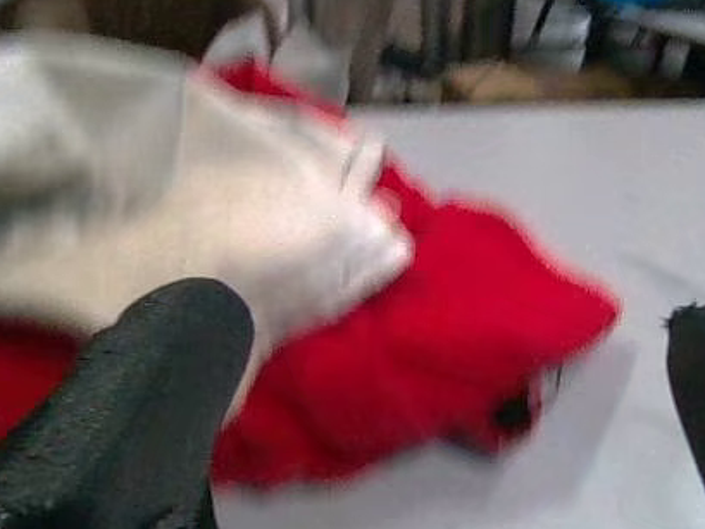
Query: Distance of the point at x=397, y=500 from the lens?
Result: 24.7 cm.
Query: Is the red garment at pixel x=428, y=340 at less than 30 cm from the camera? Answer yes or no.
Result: Yes.
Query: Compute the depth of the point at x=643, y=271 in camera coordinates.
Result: 39.9 cm.
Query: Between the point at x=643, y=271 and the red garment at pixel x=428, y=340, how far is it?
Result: 21.0 cm.
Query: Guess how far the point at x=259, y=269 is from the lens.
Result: 23.6 cm.
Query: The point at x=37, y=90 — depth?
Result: 27.4 cm.
